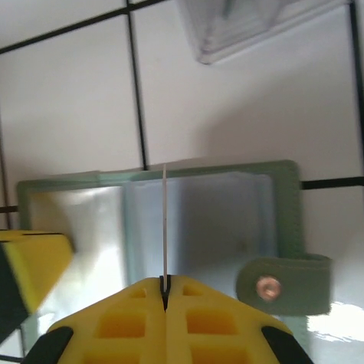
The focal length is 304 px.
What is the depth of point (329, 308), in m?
0.127
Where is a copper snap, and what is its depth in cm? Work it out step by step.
Pixel: (267, 287)
Endpoints: (259, 278), (276, 296)
Size in pixels = sqrt((276 - 259)**2 + (296 - 278)**2) = 25 px
Real size ~ 1.0 cm
Distance from the camera = focal length * real size / size in pixels = 304 * 1.0 / 25 = 12.2 cm
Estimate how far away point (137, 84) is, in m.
0.158
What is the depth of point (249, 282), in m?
0.133
